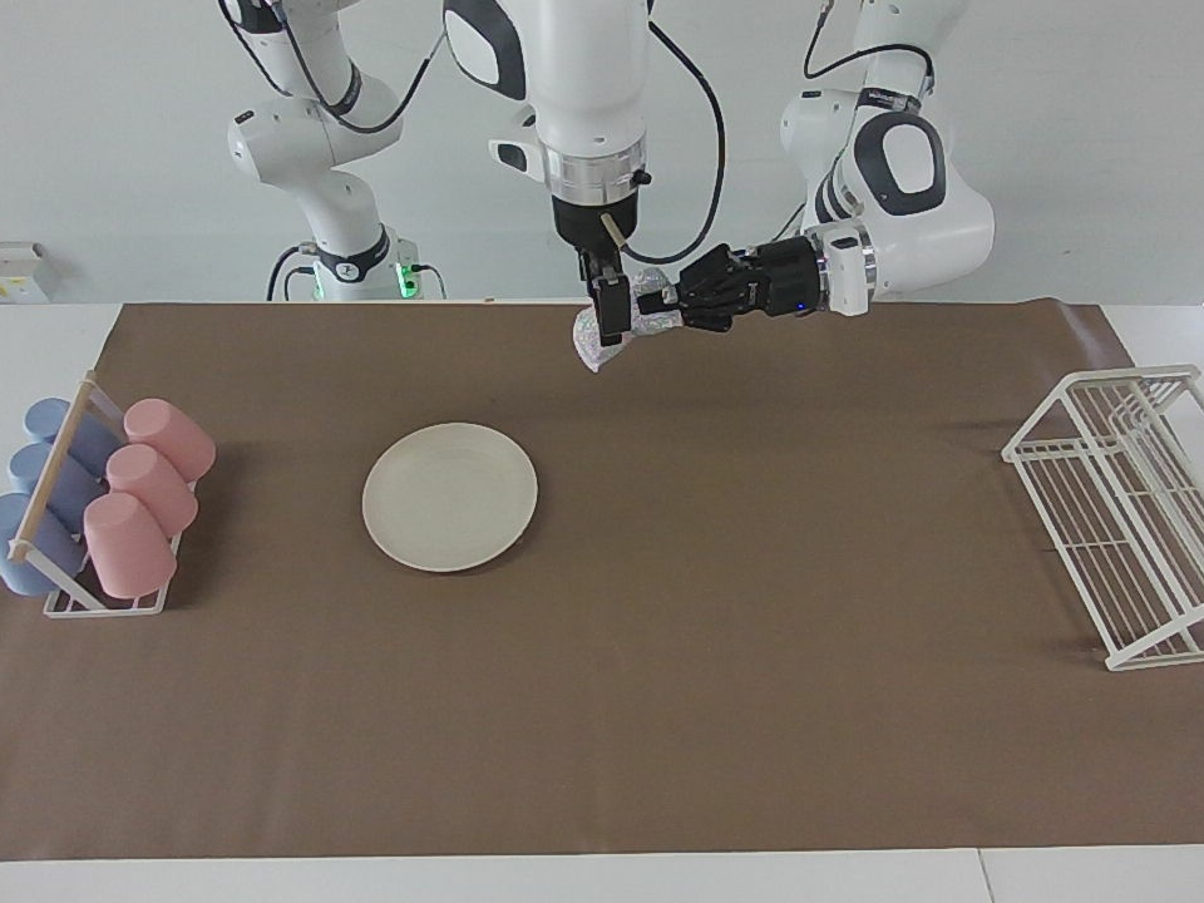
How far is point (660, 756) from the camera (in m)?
0.84
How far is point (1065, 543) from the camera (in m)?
0.98
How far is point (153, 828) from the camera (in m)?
0.79
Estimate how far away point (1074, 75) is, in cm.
162.5
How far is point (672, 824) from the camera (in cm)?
80.0
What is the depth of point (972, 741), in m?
0.85
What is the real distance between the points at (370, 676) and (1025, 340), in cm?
108.9
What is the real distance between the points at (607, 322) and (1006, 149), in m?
1.54
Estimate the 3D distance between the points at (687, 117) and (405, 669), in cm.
131.8
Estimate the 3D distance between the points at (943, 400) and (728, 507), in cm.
38.7
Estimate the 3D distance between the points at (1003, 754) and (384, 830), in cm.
67.0
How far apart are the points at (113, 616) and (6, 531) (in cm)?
17.1
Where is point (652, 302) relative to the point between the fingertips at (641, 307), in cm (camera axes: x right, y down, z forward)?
1.0, -0.2, -1.7
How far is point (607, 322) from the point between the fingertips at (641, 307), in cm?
11.0
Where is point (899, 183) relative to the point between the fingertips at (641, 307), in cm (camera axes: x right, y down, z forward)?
24.3, -10.8, -5.7
